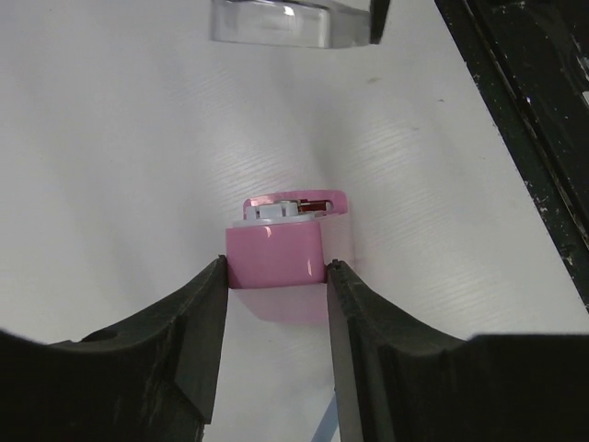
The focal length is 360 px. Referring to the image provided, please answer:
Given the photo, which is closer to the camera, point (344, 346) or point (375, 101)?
point (344, 346)

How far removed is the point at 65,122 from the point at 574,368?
17.40 inches

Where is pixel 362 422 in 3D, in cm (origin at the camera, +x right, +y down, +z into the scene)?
(1.6, 4.7, 8.6)

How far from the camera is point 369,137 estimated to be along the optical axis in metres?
0.341

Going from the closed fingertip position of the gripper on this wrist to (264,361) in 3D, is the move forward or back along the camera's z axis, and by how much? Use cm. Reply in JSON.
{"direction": "forward", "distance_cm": 17.9}

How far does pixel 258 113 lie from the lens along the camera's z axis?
352 mm

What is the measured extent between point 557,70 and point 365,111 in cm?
18.2

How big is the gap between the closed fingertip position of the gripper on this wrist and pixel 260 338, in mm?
202

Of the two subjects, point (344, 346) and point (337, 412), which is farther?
point (337, 412)

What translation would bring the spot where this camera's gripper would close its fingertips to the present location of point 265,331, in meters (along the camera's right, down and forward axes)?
(-0.022, 0.079, 0.182)

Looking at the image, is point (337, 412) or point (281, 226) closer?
point (281, 226)

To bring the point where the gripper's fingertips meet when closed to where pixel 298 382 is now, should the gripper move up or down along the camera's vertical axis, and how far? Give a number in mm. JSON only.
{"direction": "down", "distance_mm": 123}

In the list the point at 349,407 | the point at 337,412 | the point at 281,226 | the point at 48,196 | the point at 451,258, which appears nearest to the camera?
the point at 349,407

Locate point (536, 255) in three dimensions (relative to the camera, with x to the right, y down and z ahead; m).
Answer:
(0.214, 0.027, 0.320)

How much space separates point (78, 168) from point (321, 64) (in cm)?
26.5

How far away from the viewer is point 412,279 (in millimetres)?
325

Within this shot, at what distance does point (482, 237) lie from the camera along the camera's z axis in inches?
12.78

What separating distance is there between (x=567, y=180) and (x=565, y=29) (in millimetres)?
143

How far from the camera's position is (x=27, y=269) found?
354 millimetres

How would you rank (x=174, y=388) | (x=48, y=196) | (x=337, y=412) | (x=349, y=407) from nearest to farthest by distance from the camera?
1. (x=174, y=388)
2. (x=349, y=407)
3. (x=337, y=412)
4. (x=48, y=196)

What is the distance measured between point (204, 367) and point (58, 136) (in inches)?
14.24

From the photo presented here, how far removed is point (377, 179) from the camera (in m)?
0.337

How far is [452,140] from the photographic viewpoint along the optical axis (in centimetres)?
33.5

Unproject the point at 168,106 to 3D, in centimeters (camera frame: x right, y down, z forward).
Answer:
(-12.9, -11.9, 36.0)

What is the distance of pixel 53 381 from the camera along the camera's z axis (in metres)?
0.046

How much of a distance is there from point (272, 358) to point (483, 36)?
14.45 inches

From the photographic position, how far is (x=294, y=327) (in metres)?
0.329
